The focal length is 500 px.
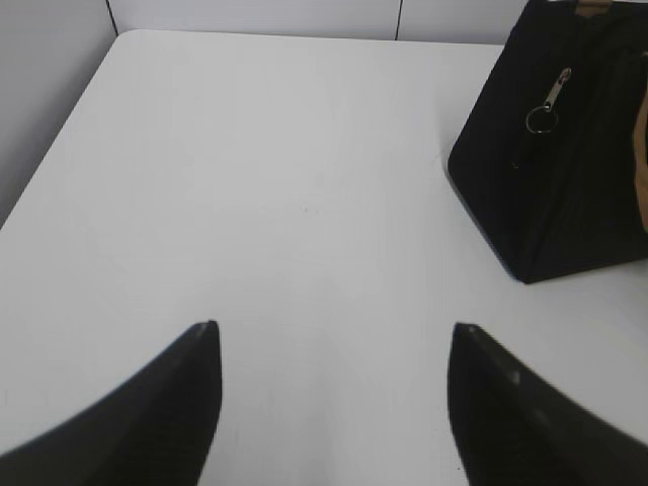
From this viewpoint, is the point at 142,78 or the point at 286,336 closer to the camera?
the point at 286,336

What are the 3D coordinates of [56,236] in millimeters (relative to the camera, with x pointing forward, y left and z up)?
(417, 226, -6)

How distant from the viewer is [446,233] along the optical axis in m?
0.44

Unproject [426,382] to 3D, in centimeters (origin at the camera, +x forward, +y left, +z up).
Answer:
(34.2, -6.8, -10.5)

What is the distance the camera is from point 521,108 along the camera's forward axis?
0.37 metres

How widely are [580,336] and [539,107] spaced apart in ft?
0.56

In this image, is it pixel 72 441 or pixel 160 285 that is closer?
pixel 72 441

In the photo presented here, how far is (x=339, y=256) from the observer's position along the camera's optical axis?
16.44 inches

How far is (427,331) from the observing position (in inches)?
14.59

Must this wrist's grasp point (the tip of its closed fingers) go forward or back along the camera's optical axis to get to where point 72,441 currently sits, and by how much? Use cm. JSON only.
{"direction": "back", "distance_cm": 4.9}

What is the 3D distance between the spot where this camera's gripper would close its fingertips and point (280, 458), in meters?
0.21

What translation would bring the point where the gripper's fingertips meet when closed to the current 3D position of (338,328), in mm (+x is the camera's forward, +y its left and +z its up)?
(248, -6, -41)

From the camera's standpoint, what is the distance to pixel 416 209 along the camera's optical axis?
1.518 ft

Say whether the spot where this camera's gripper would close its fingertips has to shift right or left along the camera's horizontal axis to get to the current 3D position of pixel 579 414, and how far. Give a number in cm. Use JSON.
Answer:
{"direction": "right", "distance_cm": 3.8}

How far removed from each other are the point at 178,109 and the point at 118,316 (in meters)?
0.27

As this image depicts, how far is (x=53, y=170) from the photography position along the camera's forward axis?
475 mm

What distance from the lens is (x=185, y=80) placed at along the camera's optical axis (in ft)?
1.96

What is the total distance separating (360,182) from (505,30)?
0.40 m

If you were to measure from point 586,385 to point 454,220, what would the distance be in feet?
0.56

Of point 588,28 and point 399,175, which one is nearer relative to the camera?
point 588,28

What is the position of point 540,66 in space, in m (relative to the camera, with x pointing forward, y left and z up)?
(0.346, -0.147, 0.112)

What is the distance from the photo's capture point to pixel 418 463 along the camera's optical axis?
305 millimetres

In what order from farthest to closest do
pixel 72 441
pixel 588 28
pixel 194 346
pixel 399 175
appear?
pixel 399 175
pixel 588 28
pixel 194 346
pixel 72 441

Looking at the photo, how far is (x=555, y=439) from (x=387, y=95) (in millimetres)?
561

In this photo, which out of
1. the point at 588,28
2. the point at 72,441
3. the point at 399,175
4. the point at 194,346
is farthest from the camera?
the point at 399,175

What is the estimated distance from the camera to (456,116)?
572 mm

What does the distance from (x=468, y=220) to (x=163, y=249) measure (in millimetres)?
269
